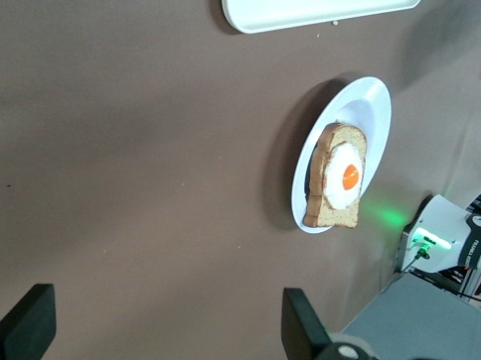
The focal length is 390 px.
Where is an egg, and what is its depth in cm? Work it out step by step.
Pixel: (344, 169)
Opposite edges: (338, 209), (348, 142)
Size in the image = √((348 - 338)² + (209 - 142)²) = 68 px
Actual size ≈ 9.1 cm
Depth = focal length × actual size / size in the image = 390 × 9.1 / 68 = 52.2 cm
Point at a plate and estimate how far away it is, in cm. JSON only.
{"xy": [362, 104], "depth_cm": 50.7}
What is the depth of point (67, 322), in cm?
35.0
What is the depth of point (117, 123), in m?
0.308
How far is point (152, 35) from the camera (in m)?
0.298
